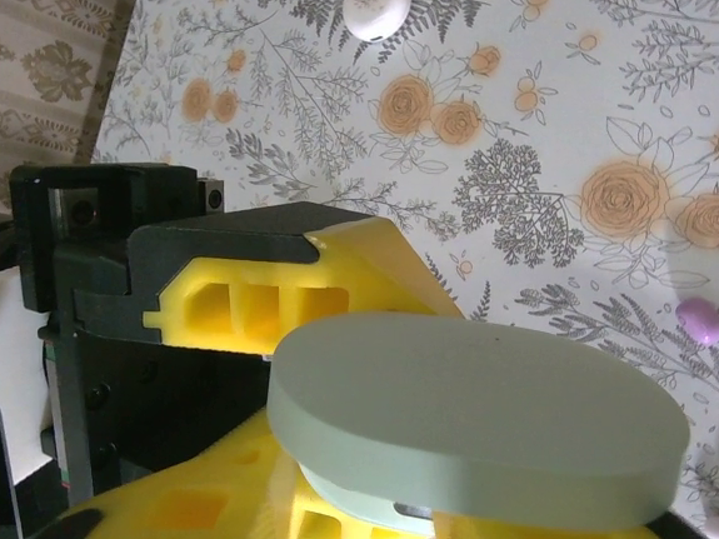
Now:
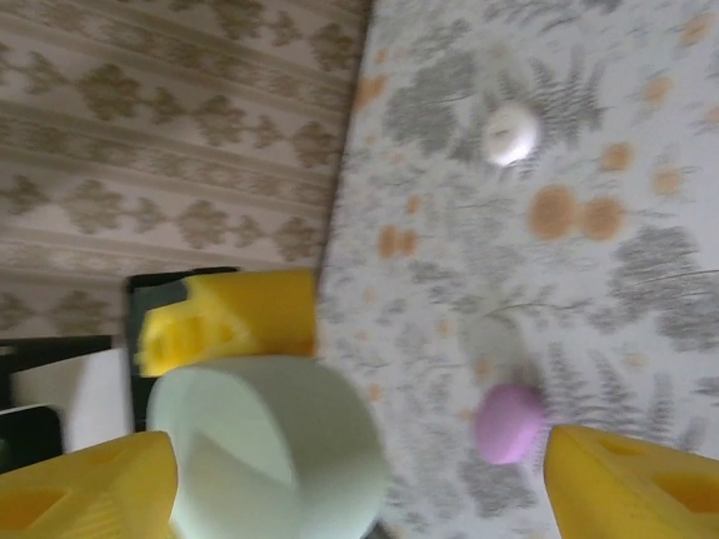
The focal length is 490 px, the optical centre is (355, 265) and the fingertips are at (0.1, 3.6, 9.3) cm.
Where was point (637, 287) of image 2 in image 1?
[482, 198]
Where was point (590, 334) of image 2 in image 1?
[429, 238]
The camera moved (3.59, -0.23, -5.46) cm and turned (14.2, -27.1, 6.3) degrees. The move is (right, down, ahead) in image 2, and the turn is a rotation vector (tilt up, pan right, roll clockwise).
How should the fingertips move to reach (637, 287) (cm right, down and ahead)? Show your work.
Same point in image 1: (482, 198)
Lens distortion: small
Without the rotation = (482, 198) rotated by (-14.2, 27.1, -6.3) degrees = (784, 288)
Parallax in x = 784 − 637 = 147 px
Pixels from centre = 784 − 355 = 429 px
Depth = (focal length × move right − pixels from centre × move ahead) ÷ parallax = (490 × 3.59 − 429 × (-5.46)) ÷ 147 = (1759.1 − (-2342.34)) ÷ 147 = 4101.44 ÷ 147 = 27.9 cm
Right of the camera ≈ 16.2 cm
Down from the camera ≈ 1.2 cm
From the fingertips = (right, down, depth) − fingertips = (16.2, 1.2, 27.9) − (0.1, 3.6, 9.3) = (16.1, -2.4, 18.6) cm
Between the fingers? no
